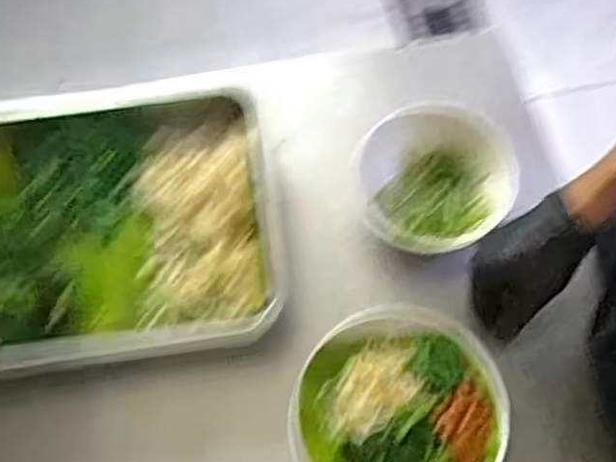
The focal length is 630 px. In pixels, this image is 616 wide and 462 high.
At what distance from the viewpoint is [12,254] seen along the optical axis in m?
0.665

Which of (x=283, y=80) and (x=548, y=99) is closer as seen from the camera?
(x=283, y=80)

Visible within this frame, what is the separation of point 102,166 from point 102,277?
4.95 inches

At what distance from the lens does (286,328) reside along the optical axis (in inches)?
24.35

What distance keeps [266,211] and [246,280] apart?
0.081 meters

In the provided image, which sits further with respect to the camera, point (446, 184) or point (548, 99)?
point (548, 99)

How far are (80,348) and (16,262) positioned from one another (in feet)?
0.464

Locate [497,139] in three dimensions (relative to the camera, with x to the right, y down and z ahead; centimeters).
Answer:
(20.8, -10.0, 68.7)

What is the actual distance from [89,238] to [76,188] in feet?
0.193

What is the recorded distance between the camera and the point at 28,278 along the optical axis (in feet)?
2.112

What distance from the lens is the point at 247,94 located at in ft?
2.339

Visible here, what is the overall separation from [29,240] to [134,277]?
117 millimetres

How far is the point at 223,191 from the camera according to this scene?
27.04 inches

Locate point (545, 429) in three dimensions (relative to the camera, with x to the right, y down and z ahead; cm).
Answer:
(23.4, 19.6, 61.6)

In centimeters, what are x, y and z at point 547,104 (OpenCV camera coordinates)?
(65.2, -34.4, 170.3)

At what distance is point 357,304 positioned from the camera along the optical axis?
631mm

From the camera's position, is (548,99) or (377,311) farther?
(548,99)

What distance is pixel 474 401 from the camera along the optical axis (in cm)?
58.6

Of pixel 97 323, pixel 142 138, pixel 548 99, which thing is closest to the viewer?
pixel 97 323

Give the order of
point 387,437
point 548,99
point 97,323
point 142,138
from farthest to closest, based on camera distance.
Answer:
point 548,99, point 142,138, point 97,323, point 387,437

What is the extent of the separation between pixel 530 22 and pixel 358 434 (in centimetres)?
176.7

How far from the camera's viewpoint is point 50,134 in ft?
2.304

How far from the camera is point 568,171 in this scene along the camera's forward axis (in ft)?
5.760
